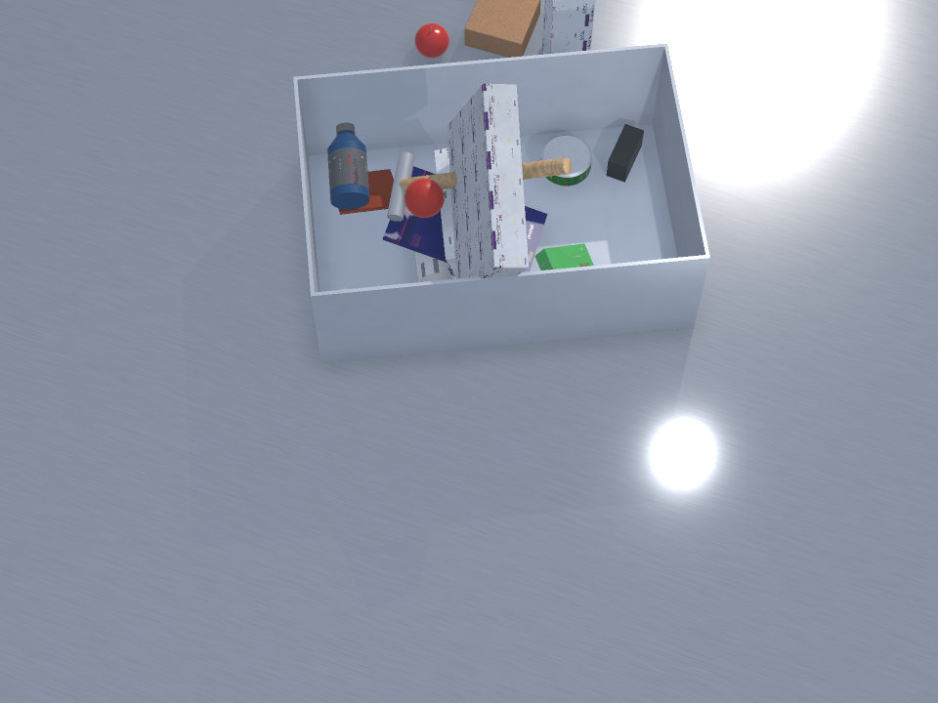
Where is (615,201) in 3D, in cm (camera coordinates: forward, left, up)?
(299.6, -24.3, 25.0)

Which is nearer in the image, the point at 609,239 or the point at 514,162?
the point at 514,162

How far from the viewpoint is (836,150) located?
9.992 feet

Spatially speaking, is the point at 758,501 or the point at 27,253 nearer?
the point at 758,501

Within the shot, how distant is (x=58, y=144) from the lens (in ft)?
10.02

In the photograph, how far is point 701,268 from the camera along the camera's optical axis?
8.923 ft

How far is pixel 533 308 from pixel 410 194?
260 millimetres

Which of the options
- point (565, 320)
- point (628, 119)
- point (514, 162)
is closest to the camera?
point (514, 162)

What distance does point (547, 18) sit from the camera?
3.02m

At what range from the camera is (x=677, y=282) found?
2.75 m

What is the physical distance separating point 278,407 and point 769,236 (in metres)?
0.85

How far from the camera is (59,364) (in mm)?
2860

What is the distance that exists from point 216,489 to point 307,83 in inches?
25.95

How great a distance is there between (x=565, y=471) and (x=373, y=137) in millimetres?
668

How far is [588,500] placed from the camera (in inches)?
108.37

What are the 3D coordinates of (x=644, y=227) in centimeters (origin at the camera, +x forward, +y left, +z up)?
(297.2, -29.0, 20.4)

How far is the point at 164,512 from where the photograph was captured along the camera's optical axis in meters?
2.74
